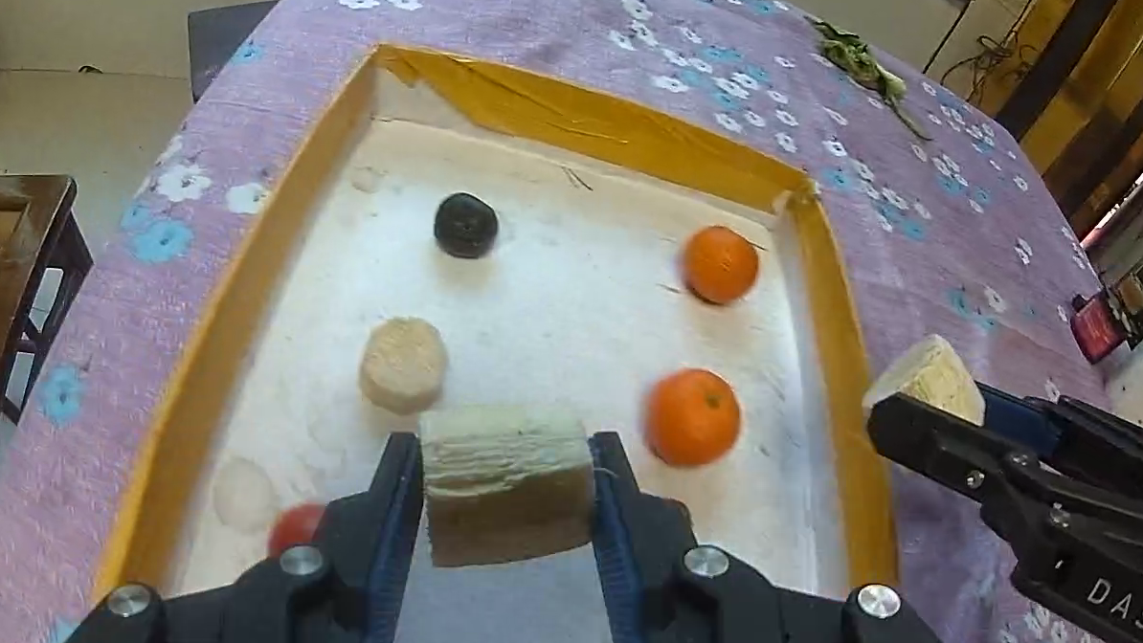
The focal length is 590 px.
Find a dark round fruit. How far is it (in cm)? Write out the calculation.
Pixel: (466, 227)
Edge pixels: (434, 216), (497, 237)
Apparent size = sqrt((497 - 434)^2 + (237 - 216)^2) = 66 px
True size: about 2.6 cm
Depth = focal length * true size / apparent size = 590 * 2.6 / 66 = 23.2 cm
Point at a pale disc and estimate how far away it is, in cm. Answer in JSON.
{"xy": [402, 362], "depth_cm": 18.8}
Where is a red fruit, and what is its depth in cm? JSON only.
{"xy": [296, 524], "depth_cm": 14.1}
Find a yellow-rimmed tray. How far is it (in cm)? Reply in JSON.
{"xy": [831, 248], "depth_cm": 24.2}
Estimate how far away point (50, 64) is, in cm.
127.1
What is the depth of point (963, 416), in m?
0.134
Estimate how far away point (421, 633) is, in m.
0.152
